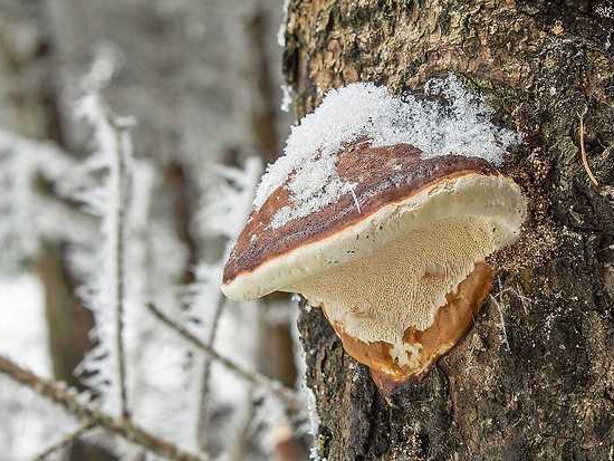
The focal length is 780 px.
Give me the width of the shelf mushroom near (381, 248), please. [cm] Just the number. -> 13.6
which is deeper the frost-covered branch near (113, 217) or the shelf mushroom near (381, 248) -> frost-covered branch
